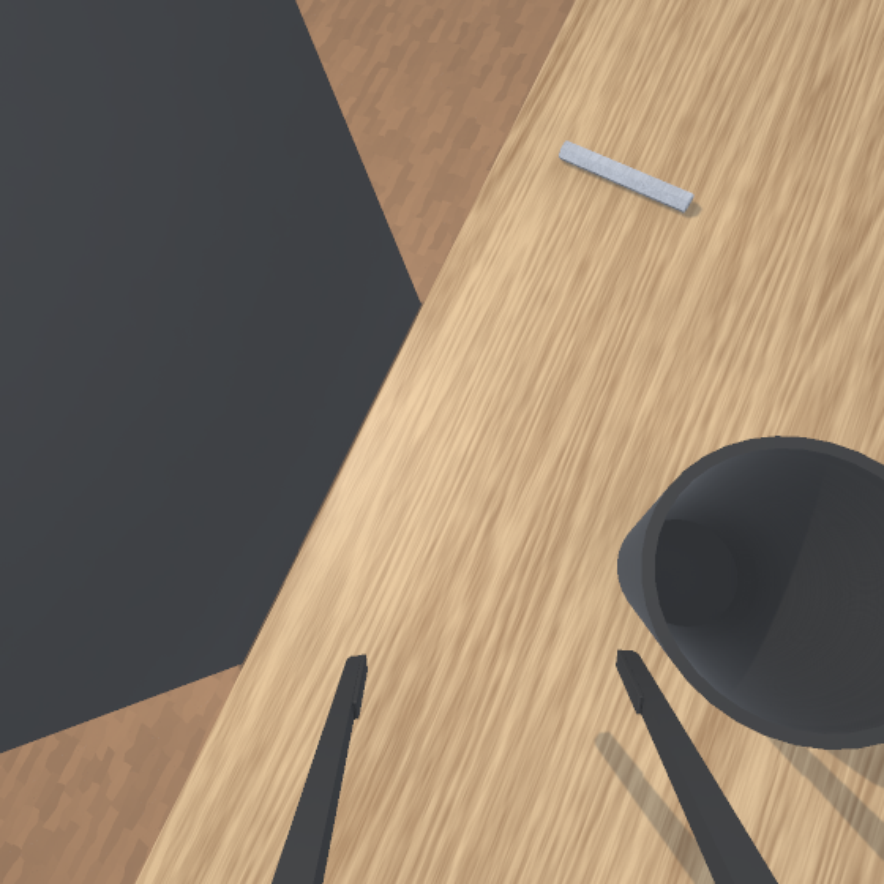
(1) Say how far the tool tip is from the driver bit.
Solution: 224 millimetres.
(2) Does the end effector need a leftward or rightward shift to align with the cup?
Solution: Right.
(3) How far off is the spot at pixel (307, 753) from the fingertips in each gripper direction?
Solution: Left 68 millimetres, down 99 millimetres and forward 52 millimetres.
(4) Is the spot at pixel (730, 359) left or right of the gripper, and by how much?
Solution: Right 112 millimetres.
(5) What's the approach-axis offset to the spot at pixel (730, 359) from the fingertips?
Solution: 116 millimetres.
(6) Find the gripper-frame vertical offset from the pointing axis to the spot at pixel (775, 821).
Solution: Down 93 millimetres.
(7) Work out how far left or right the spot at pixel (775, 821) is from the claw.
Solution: Right 105 millimetres.
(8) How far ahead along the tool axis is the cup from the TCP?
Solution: 45 millimetres.
